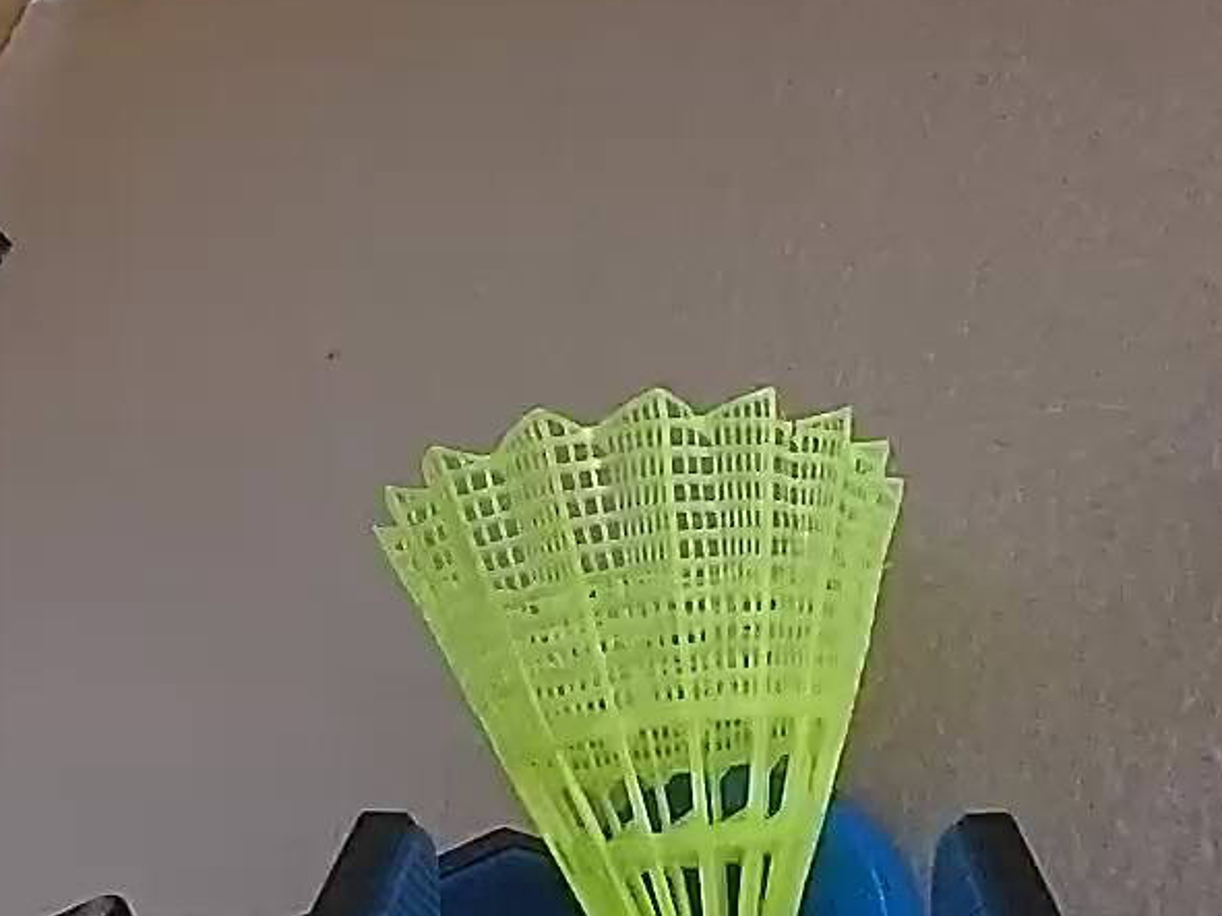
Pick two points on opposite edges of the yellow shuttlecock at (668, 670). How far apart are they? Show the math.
Actual span ≈ 4.7 cm
Endpoints: (501, 762), (886, 551)
Span in the image = √((886 − 501)² + (762 − 551)²) = 439 px
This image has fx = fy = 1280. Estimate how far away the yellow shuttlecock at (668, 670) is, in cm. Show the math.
Depth = focal length × actual span ÷ span in the image = 1280 × 4.7 ÷ 439 = 13.7 cm
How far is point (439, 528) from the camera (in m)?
0.133
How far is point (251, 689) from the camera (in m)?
0.245
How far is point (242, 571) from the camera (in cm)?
25.8
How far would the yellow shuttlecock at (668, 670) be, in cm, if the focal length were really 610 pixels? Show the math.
Depth = focal length × actual span ÷ span in the image = 610 × 4.7 ÷ 439 = 6.5 cm
